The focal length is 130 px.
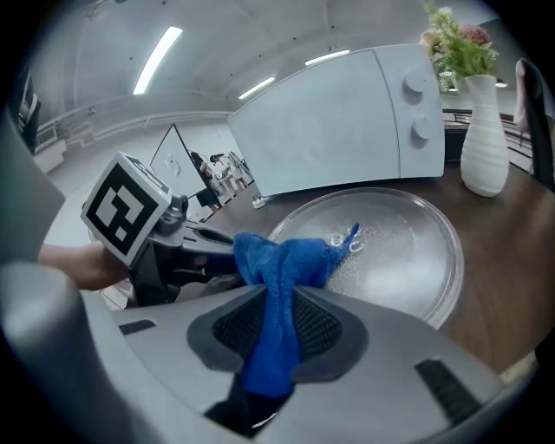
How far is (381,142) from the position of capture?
0.586 ft

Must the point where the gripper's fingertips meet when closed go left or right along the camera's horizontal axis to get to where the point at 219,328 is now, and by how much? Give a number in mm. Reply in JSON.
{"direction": "left", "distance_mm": 24}

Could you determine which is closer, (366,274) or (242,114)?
(366,274)

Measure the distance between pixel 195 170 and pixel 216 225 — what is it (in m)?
1.483

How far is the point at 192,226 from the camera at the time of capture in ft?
0.478

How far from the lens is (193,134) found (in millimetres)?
2834

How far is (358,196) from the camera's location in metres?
0.215

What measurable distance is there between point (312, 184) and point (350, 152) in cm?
11.1

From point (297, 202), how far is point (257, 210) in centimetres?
12.2

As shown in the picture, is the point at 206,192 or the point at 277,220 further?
the point at 206,192

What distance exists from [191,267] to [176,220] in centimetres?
5.0

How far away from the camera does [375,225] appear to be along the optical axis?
6.10 inches

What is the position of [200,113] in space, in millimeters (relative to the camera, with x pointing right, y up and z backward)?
(-2260, 3072, -2746)

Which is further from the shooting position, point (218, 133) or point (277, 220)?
point (218, 133)

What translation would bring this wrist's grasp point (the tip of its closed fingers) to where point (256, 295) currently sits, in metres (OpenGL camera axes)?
(-0.010, -0.001, 0.019)

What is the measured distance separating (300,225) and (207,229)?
145 millimetres

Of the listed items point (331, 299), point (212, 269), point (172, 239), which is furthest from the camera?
point (212, 269)

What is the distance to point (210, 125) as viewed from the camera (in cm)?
325.4

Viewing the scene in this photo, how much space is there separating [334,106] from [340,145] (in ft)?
0.242

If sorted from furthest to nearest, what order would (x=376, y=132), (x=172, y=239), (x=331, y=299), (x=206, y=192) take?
1. (x=206, y=192)
2. (x=376, y=132)
3. (x=172, y=239)
4. (x=331, y=299)

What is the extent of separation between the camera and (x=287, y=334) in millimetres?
94

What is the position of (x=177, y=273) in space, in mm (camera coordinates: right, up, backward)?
(-106, -54, -109)

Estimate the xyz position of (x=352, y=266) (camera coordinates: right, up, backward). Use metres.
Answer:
(0.079, -0.050, -0.128)

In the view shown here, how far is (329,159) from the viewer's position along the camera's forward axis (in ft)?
0.811

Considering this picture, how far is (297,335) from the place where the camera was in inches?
3.58

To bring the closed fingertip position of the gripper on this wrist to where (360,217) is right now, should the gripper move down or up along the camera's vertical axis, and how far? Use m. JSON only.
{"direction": "up", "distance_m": 0.059}

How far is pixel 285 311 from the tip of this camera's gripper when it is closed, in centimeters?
2.8
